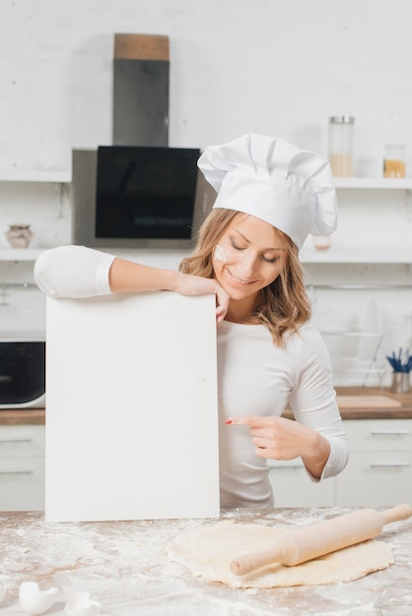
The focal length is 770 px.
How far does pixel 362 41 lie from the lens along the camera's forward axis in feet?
10.9

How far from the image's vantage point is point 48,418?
136cm

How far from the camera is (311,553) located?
115 centimetres

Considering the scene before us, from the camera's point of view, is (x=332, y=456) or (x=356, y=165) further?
(x=356, y=165)

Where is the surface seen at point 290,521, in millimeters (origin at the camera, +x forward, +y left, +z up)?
(1373, -151, -382)

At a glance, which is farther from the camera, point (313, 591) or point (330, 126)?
point (330, 126)

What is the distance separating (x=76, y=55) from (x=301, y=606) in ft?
8.73

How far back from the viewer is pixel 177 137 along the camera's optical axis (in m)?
3.23

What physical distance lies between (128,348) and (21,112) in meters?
2.06

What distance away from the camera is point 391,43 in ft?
10.9

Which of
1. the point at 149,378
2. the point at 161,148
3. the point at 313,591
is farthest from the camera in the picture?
the point at 161,148

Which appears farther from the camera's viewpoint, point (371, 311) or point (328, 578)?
point (371, 311)

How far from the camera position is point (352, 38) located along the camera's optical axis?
3.30 metres

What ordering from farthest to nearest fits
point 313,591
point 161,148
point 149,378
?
point 161,148, point 149,378, point 313,591

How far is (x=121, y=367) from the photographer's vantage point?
1.38 meters

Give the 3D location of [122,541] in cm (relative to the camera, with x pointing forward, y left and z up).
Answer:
(125, 14, -38)

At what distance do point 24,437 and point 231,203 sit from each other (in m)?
1.48

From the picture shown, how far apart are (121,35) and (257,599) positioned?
2.56m

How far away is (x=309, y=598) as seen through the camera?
1.06 metres

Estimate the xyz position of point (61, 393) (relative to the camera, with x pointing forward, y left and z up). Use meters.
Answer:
(1.37, 0.26, -0.15)

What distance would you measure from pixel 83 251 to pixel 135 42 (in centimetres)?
195

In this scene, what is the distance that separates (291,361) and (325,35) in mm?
2165

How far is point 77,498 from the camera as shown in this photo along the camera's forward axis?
1.36 metres
